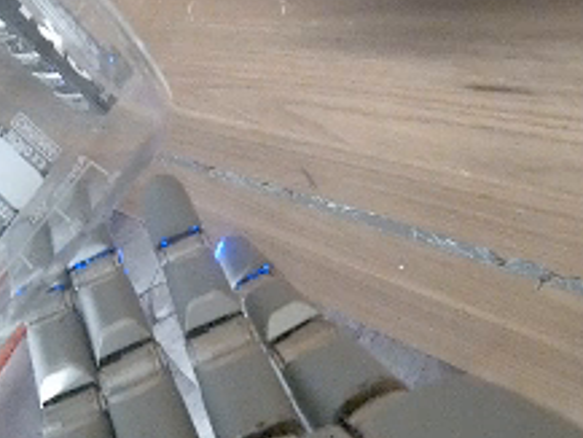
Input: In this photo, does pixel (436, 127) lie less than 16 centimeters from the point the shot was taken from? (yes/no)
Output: No.
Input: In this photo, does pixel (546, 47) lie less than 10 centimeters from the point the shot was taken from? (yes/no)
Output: No.
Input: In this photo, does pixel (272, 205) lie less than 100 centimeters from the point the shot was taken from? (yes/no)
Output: Yes.
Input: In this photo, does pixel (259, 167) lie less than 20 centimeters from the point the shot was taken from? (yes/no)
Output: No.
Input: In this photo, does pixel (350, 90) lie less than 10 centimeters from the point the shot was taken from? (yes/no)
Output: No.
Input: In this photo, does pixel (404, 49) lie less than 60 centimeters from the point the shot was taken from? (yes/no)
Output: Yes.
